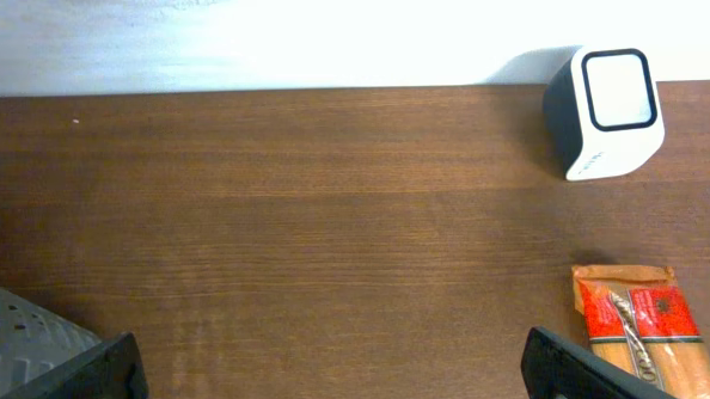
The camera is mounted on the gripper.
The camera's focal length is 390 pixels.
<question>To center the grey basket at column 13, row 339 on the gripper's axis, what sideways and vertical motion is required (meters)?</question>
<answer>Shift 0.182m left and 0.087m down.</answer>
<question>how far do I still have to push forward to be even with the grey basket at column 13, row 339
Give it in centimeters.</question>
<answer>Still 9.3cm.</answer>
